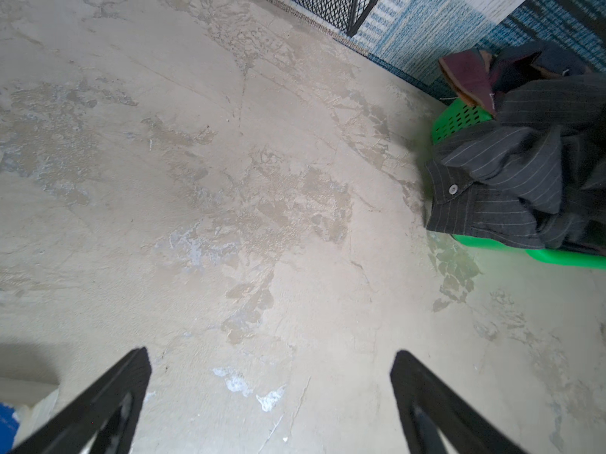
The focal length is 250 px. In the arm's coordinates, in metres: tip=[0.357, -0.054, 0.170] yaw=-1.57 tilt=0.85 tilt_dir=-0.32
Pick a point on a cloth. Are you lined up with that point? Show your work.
Cloth: at (540, 175)
Going straight down, the gripper lands at: (210, 334)
Offset right in the image ≈ 0.302 m
Offset up in the image ≈ 0.139 m
Image right, in the arm's axes = (cos(yaw), sin(yaw)) = (cos(-1.57), sin(-1.57)) = (0.001, -1.000)
Image up, in the arm's axes = (-sin(yaw), cos(yaw)) = (1.000, 0.001)
Move = offset right × image right + offset up × image up = 0.302 × (0.001, -1.000) + 0.139 × (1.000, 0.001) = (0.139, -0.302) m
New position = tip + move = (0.357, -0.054) + (0.139, -0.302) = (0.496, -0.356) m
Length of the move = √(0.139² + (-0.302)²) = 0.332 m
Lined up (within 0.02 m)? 0.332 ≥ 0.02, so no
